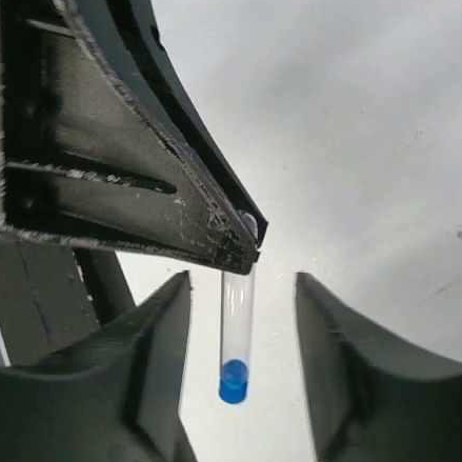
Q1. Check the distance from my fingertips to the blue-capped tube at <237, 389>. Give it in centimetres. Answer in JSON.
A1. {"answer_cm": 5.2}

